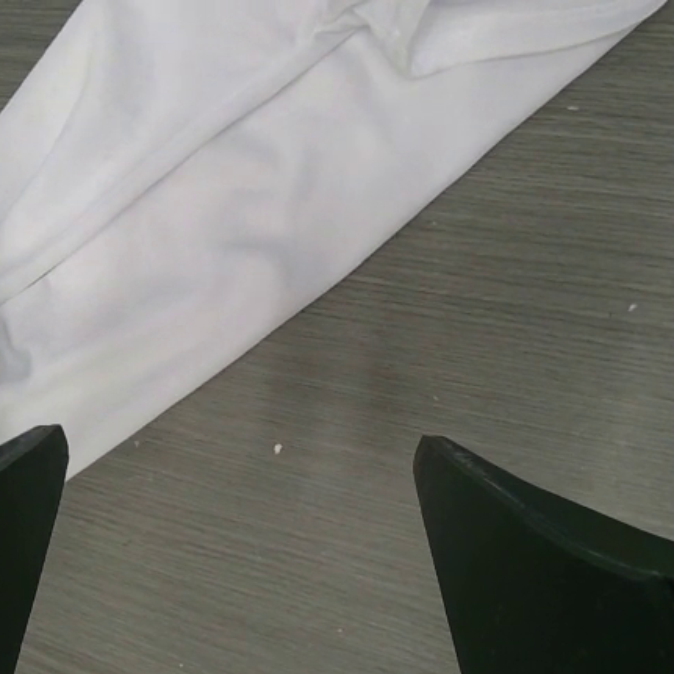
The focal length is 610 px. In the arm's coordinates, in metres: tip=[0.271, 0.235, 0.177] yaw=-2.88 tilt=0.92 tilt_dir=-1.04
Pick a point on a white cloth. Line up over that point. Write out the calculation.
White cloth: at (199, 160)
Spot straight below the gripper: (350, 411)
Gap right in the image ≈ -0.076 m
Gap up in the image ≈ 0.128 m
Image right, in the arm's axes = (cos(yaw), sin(yaw)) = (cos(-2.88), sin(-2.88)) = (-0.966, -0.259)
Image up, in the arm's axes = (-sin(yaw), cos(yaw)) = (0.259, -0.966)
Move = gap right * image right + gap up * image up = -0.076 * (-0.966, -0.259) + 0.128 * (0.259, -0.966) = (0.107, -0.104) m
Target = tip + move = (0.271, 0.235) + (0.107, -0.104) = (0.378, 0.131) m
Length of the move = sqrt(0.107^2 + (-0.104)^2) = 0.149 m
Already lined up (within 0.02 m)? 0.149 >= 0.02, so no
